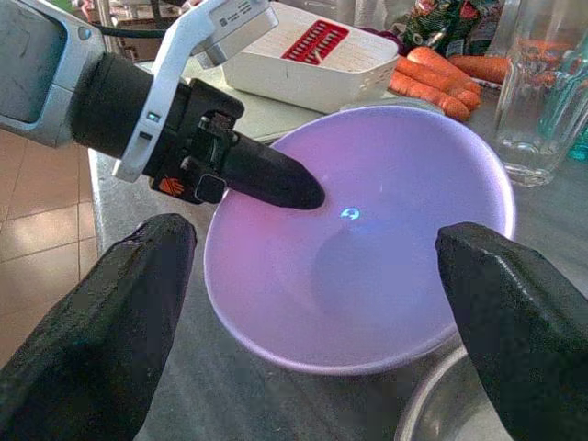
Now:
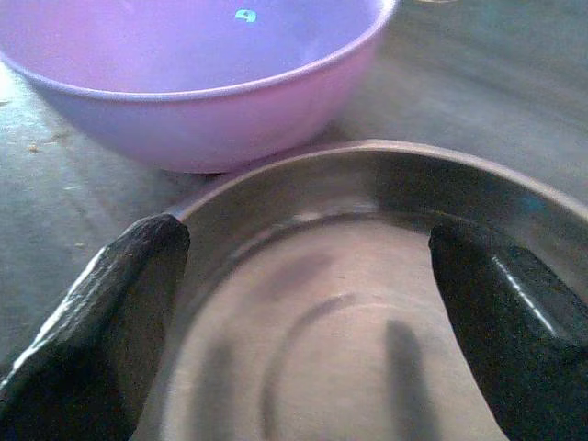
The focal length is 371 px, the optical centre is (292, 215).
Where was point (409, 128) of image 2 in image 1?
hidden
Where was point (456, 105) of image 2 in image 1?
hidden
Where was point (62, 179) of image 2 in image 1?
hidden
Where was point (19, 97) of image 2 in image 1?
hidden
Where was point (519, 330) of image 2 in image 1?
on the gripper
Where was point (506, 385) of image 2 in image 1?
on the gripper
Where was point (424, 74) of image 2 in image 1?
hidden
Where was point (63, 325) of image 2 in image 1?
on the gripper
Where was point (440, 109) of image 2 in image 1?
hidden
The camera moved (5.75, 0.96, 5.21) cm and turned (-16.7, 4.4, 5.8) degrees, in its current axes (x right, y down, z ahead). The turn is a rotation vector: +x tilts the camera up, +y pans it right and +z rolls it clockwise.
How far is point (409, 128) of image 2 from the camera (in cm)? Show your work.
In image 1: hidden, so can't triangulate
Estimated depth ≈ 17.6 cm
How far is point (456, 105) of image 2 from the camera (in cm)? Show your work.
In image 1: hidden, so can't triangulate
Estimated depth ≈ 18.5 cm
